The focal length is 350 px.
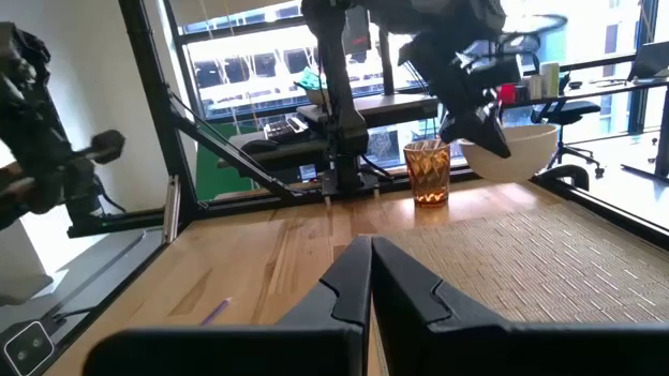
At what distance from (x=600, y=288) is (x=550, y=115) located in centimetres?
310.6

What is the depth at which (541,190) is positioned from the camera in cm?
65.2

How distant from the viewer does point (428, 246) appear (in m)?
0.511

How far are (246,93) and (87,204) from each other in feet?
9.392

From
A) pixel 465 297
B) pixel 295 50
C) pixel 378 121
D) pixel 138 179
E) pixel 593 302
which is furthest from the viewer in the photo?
pixel 295 50

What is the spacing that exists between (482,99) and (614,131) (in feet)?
13.349

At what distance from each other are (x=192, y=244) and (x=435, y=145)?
495 millimetres

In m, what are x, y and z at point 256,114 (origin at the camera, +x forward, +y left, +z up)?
(3.493, 0.777, 0.739)

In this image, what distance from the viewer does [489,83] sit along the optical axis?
1.508 feet

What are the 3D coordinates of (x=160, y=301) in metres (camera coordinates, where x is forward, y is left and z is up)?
(0.476, 0.240, -0.156)

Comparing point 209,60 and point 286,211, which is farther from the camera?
point 209,60

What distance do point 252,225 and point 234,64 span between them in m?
3.058

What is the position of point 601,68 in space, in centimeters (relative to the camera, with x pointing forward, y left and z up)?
(330.9, -258.3, 116.1)

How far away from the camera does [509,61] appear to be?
0.442 metres

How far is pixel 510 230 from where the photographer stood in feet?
1.709

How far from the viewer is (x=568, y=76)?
231.3cm

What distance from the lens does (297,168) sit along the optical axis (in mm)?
1073

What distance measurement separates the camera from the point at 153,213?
2.607ft

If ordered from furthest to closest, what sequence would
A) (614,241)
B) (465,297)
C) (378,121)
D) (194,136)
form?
1. (378,121)
2. (194,136)
3. (614,241)
4. (465,297)

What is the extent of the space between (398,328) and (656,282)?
17.50 inches

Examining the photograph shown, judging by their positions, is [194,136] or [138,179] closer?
[194,136]

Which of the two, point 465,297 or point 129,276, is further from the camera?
point 129,276

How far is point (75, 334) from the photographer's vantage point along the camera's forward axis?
42.5 centimetres
